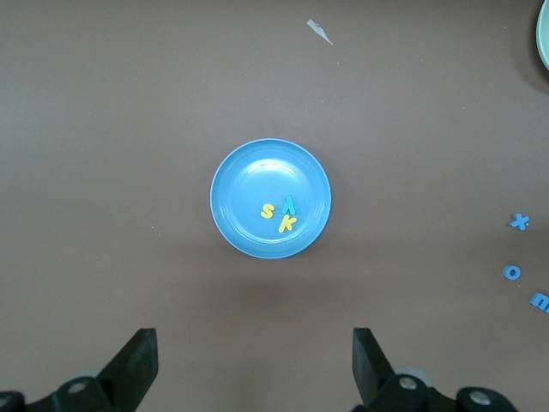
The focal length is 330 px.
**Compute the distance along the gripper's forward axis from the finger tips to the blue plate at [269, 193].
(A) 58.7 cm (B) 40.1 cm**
B

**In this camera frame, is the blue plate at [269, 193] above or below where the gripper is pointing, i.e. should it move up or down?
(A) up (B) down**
A

